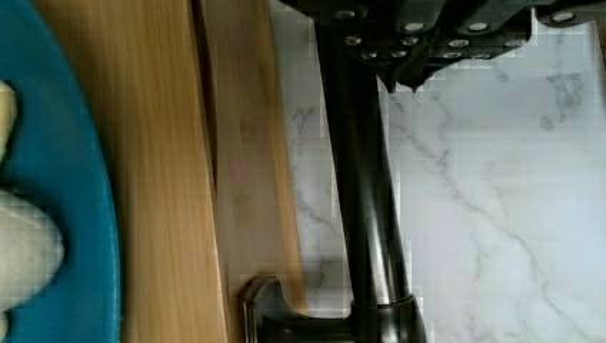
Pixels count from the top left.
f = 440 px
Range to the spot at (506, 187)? Approximately 9 inches
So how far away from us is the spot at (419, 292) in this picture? Approximately 9 inches
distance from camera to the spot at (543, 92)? Approximately 8 inches
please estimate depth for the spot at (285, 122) Approximately 9 inches
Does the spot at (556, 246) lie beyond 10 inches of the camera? No
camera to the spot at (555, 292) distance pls Approximately 8 inches
